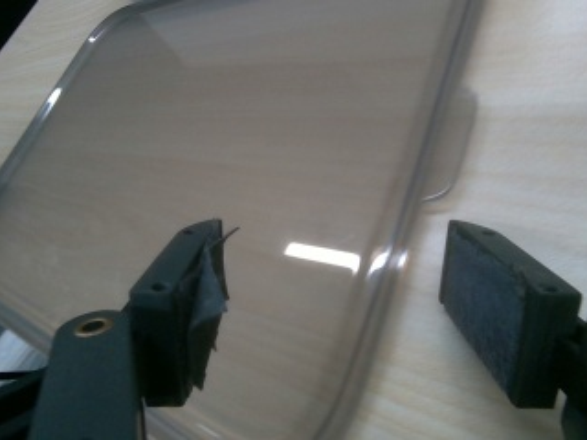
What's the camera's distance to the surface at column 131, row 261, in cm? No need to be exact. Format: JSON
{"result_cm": 19}
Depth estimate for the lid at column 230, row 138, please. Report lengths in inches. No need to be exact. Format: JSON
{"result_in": 8}
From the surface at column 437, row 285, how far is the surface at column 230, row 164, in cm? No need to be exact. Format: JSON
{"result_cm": 11}
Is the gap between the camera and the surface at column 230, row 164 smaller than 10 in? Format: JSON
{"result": true}
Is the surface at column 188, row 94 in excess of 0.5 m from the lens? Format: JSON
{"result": false}
